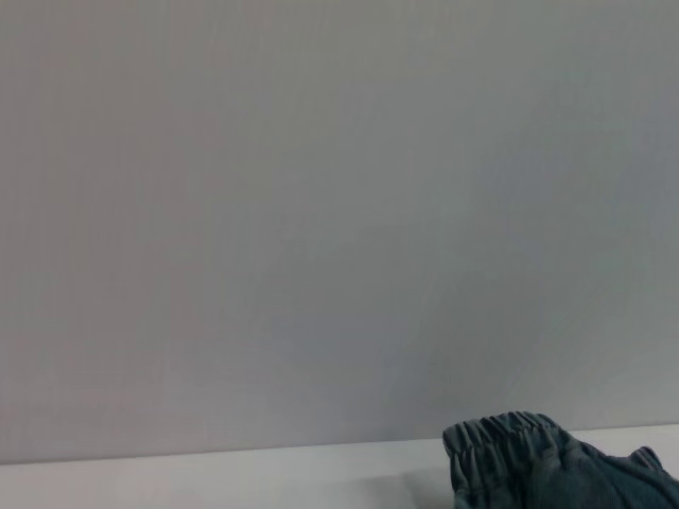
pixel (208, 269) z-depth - 352 millimeters
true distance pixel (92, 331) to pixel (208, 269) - 68 millimeters
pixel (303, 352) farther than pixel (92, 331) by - 58 millimeters
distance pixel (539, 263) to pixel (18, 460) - 343 millimeters
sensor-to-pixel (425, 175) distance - 371 millimeters
